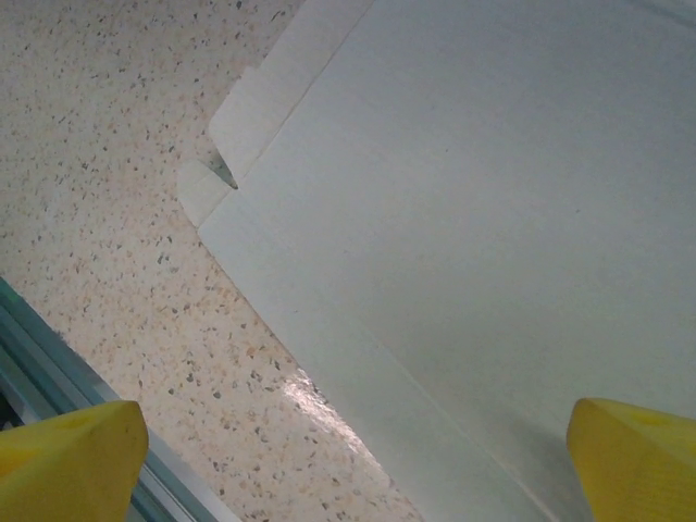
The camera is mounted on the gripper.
**Question:** Does the hand's line of travel pass the paper box at (489, 218) at a distance of 20 millimetres or less?
**Answer:** No

**Question:** how much left or right till im lined up with the rail at (44, 359)
Tell me briefly.
**Answer:** Best guess: 175 millimetres to the left.

**Question:** How far should the end effector advance along its axis to be level with the paper box at (489, 218)? Tell me briefly.
**Answer:** Approximately 60 millimetres.

**Question:** what is distance of the rail at (44, 359) to the camera
Tell me briefly.
**Answer:** Depth: 238 millimetres.

